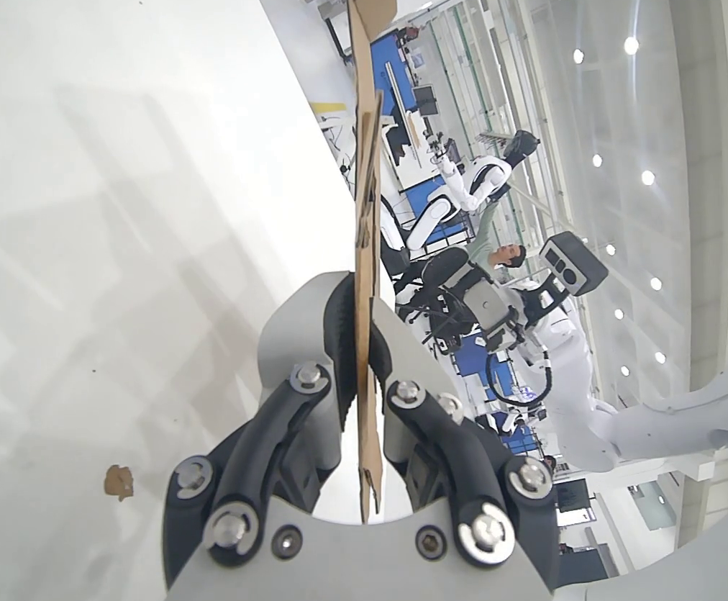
<question>What's the camera depth reading for pixel (548, 8), in centimetres?</question>
<answer>457.1</answer>
<question>Between pixel (367, 352) and pixel (548, 8), how far is it, in centimetres?</question>
<answer>660.8</answer>
<question>Checking: how far is pixel (288, 224) from my camera right now, in centimetres?</question>
<answer>34.8</answer>
<question>Please report the distance between the lens and pixel (498, 20). Answer in centimetres.</question>
<answer>484.0</answer>
